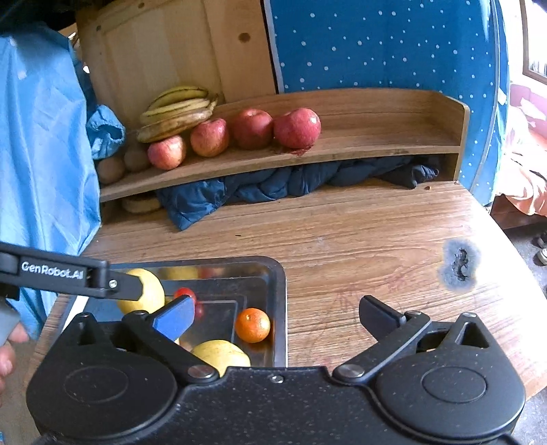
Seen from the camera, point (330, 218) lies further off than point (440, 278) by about 4.0 in.
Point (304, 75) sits 14.3 in from the camera.
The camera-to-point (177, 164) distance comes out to 15.0 in.
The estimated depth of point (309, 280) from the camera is 10.8 in.
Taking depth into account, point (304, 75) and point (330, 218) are 9.7 in apart.
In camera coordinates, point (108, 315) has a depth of 10.5 in.
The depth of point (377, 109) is 15.3 in.
